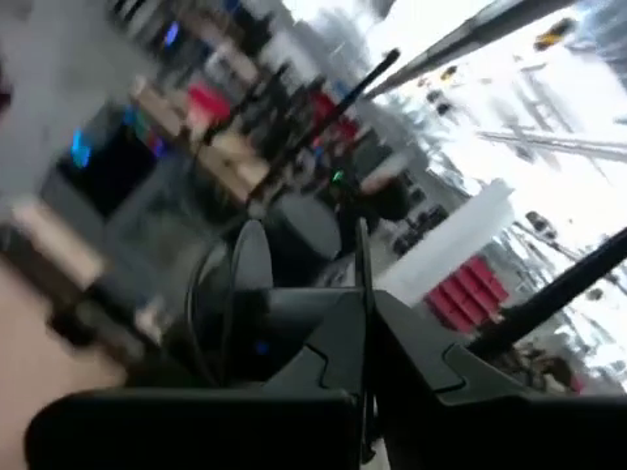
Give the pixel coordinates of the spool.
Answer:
[248,280]

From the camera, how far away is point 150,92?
2165 millimetres

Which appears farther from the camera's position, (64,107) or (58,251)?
(64,107)

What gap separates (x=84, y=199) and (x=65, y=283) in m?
1.97

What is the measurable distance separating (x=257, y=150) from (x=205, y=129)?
78.4 cm

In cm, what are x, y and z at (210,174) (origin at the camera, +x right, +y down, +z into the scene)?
(-50.2, -29.8, 209.8)

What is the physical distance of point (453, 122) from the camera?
17.755ft

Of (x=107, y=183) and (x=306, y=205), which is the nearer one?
(x=306, y=205)

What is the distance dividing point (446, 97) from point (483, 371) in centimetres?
587.9

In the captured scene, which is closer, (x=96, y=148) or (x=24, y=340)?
(x=24, y=340)

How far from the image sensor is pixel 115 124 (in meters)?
2.42

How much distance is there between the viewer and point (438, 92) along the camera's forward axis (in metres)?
5.42

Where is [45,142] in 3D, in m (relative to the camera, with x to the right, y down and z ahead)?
(-1.613, -0.554, 2.578)

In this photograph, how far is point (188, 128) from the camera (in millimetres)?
2182

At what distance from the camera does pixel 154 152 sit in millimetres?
2380

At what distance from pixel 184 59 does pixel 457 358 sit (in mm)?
5039

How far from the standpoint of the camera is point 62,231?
88.6 centimetres

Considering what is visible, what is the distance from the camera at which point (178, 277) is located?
281.2cm
